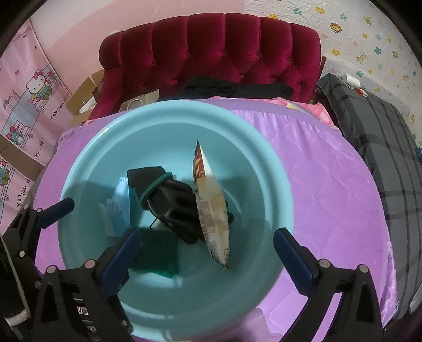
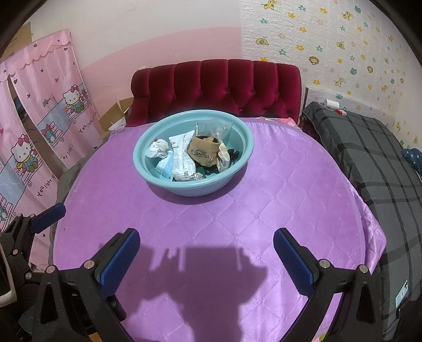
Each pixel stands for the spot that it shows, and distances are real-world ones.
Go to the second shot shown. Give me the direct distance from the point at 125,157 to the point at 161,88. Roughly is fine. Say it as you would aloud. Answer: Seventy-eight centimetres.
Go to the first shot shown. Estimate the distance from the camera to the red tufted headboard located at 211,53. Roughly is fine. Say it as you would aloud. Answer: Sixty-one centimetres.
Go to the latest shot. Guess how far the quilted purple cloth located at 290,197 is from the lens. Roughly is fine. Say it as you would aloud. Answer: Thirty-three centimetres.
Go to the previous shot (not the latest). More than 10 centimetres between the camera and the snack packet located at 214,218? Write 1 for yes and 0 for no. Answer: 1
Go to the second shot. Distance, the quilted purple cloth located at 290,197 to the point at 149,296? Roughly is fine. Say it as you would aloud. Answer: Thirty-six centimetres.
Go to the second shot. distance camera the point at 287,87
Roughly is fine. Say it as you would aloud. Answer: Eighty-nine centimetres.
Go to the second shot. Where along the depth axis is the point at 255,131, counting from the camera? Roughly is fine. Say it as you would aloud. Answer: Forty-nine centimetres.
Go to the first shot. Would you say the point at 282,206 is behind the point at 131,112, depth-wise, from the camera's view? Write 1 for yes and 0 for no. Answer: 0
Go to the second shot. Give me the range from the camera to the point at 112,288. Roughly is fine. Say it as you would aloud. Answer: Six centimetres.
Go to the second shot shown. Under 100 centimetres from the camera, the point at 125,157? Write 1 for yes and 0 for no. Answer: 1
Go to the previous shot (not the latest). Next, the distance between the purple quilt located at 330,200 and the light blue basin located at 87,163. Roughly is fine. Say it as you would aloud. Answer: Thirty-seven centimetres.
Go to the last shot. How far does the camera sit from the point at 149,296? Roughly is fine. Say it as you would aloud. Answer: Twenty-three centimetres.
